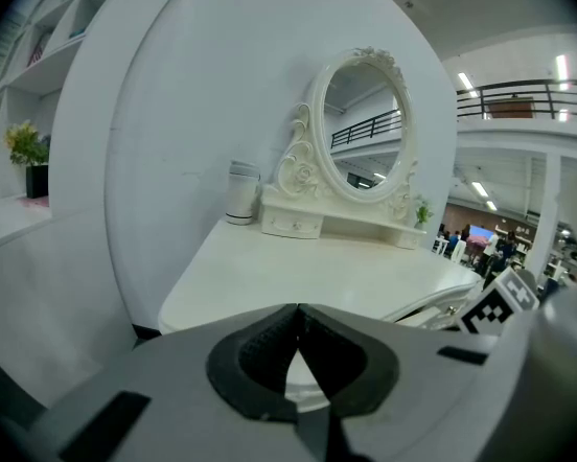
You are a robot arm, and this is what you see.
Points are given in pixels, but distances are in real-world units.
distance between the point at (x=201, y=126) and the point at (x=154, y=216) - 36 centimetres
white jar visible - Yes
the point at (x=267, y=234) camera depth - 43 centimetres
